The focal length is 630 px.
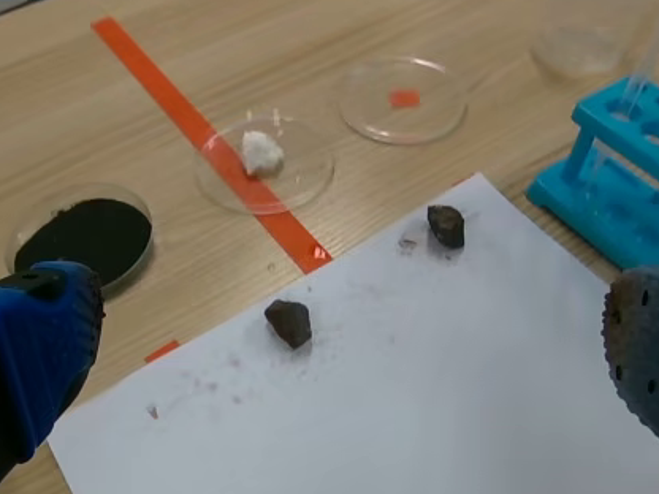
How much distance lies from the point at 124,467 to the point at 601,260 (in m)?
0.28

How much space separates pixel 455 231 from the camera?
363 millimetres

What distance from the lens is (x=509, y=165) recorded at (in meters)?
0.42

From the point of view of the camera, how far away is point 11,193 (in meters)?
0.40

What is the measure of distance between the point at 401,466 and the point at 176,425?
0.366 feet

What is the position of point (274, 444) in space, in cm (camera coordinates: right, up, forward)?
(-2.7, -9.6, 29.6)

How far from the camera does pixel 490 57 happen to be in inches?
19.36

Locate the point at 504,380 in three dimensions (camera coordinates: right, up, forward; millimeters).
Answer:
(89, -69, 318)

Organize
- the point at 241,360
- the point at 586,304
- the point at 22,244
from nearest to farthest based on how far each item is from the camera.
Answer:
the point at 241,360, the point at 586,304, the point at 22,244

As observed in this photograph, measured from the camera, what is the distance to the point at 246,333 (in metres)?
0.34

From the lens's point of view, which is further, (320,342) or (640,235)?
(640,235)

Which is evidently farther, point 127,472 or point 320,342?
point 320,342

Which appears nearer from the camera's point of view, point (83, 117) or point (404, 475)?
point (404, 475)

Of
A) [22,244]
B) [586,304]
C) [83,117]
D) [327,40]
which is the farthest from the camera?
[327,40]

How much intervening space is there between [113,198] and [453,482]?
0.876 feet

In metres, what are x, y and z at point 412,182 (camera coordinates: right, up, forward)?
(0.053, 0.041, 0.408)

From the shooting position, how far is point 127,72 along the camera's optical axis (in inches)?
19.10

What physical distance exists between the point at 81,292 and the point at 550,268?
31.2 cm

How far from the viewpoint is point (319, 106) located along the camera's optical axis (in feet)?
1.50

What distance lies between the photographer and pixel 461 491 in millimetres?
282

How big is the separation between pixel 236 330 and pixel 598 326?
0.20 metres

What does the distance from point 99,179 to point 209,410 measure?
190 millimetres

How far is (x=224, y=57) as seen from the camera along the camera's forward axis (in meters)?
0.50
